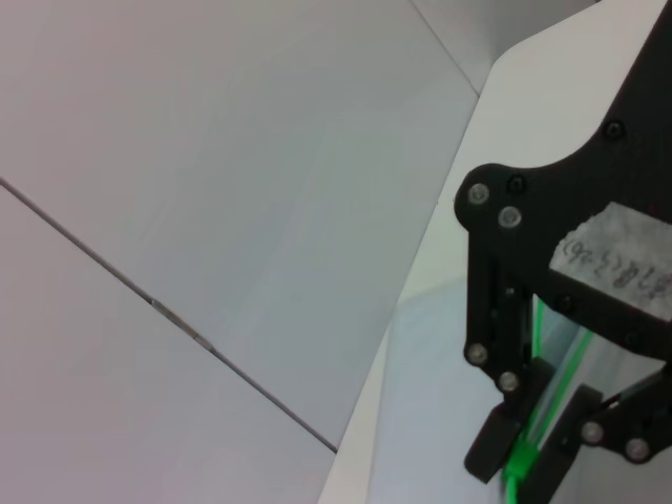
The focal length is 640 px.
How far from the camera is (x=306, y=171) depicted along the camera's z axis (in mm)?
466

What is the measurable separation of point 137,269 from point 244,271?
0.239 feet

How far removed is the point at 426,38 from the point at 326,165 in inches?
8.18

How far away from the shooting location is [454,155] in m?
0.602

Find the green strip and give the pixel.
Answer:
(522, 457)

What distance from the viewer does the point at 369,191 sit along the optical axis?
51.0cm

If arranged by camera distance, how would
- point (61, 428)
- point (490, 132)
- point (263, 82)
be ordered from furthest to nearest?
1. point (490, 132)
2. point (263, 82)
3. point (61, 428)

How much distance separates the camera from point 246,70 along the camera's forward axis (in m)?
0.444

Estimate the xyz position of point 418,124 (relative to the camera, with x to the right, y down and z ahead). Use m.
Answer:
(0.080, -0.117, 0.574)

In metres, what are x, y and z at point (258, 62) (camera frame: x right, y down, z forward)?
(-0.049, -0.136, 0.453)

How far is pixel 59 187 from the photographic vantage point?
0.342m

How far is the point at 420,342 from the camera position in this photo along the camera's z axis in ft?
1.454

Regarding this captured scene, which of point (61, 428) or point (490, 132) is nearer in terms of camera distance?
point (61, 428)

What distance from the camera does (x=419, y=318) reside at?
1.525ft

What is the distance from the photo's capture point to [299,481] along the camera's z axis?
1.354ft

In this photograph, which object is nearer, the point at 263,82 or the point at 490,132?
the point at 263,82

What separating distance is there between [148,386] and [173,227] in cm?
9.4

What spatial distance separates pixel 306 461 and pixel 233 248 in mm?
147
